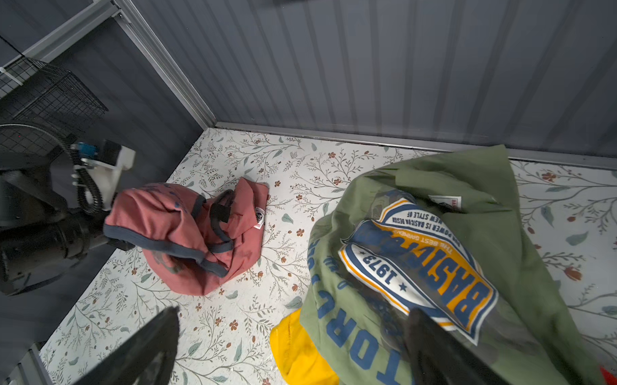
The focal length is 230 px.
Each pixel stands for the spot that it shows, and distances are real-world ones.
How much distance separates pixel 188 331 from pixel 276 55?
1.841ft

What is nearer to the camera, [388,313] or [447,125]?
[388,313]

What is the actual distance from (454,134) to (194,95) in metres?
0.75

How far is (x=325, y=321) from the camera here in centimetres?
21.6

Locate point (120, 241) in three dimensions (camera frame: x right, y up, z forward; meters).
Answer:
(-0.272, -0.065, 0.310)

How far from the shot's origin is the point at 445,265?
8.95 inches

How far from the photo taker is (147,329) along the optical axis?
0.07 meters

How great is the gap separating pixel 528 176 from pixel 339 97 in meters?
0.36

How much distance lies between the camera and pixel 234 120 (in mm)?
776

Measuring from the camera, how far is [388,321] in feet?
0.70

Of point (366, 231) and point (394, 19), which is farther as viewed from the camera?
point (394, 19)

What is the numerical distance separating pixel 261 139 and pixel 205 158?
0.628 feet

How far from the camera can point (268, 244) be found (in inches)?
18.65

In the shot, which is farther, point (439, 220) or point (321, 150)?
point (321, 150)

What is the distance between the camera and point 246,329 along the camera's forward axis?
1.308ft

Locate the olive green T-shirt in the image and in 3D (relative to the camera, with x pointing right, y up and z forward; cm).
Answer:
(506, 238), at (21.3, -4.6, 26.3)

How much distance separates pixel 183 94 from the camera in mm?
712

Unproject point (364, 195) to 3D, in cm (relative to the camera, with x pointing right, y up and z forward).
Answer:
(9.1, -0.4, 39.2)
